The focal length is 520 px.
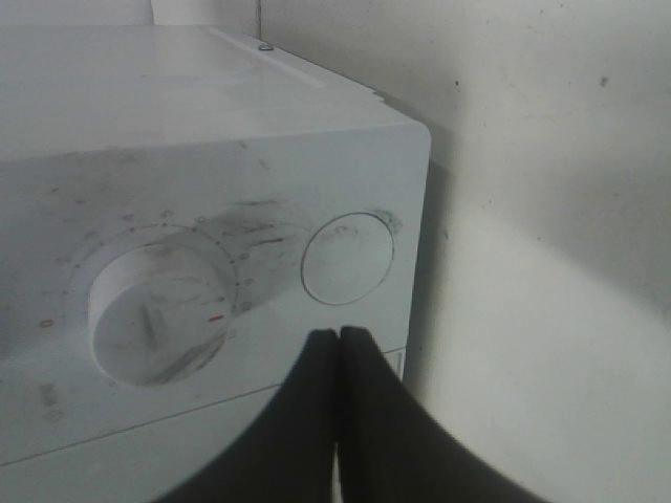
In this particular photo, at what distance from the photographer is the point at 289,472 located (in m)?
0.065

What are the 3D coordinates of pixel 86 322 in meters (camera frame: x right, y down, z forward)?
(-0.070, 0.025, 0.148)

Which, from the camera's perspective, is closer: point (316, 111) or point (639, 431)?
point (639, 431)

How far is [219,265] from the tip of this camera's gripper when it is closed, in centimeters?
5.5

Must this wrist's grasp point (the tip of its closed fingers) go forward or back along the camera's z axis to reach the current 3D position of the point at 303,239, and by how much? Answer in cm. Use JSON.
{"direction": "forward", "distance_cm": 4.7}

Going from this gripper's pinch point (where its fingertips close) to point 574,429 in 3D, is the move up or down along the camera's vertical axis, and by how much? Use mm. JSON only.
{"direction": "down", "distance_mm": 28}

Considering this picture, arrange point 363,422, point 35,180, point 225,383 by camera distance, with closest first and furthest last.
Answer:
point 363,422
point 35,180
point 225,383

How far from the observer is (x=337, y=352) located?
103 millimetres

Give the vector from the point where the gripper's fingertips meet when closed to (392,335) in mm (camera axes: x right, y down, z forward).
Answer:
(22, 9, 83)

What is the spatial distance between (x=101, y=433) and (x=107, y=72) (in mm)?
136

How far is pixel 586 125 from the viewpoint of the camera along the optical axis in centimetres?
13.8

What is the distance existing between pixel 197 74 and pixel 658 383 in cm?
19.2

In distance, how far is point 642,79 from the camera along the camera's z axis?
12.3 centimetres

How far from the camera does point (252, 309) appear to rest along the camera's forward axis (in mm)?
170

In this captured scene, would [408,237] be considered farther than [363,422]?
Yes

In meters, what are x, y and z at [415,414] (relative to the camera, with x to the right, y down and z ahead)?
(0.012, 0.028, 0.081)

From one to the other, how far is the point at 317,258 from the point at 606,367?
3.51 inches

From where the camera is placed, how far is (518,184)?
163mm

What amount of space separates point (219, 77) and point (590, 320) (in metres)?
0.165

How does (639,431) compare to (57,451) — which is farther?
(57,451)

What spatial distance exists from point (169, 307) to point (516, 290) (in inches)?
4.24

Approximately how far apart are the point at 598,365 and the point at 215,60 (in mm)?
208

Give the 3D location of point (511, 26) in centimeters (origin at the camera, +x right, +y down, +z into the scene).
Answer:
(5.2, -6.1, 15.7)

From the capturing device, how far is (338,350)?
104 millimetres

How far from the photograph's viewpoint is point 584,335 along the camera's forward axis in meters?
0.149

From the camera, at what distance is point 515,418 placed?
0.594 ft

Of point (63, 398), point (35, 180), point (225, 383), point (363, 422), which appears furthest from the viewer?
point (225, 383)
